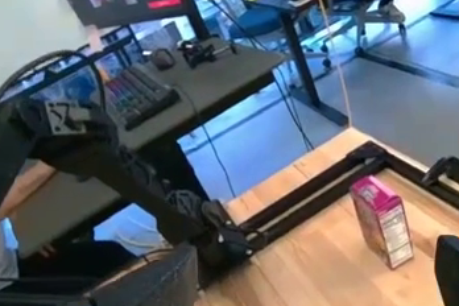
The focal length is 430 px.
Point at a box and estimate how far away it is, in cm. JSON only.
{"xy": [377, 202], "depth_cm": 58.2}
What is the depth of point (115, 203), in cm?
102.2
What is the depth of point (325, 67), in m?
3.522
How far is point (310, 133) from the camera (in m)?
2.821
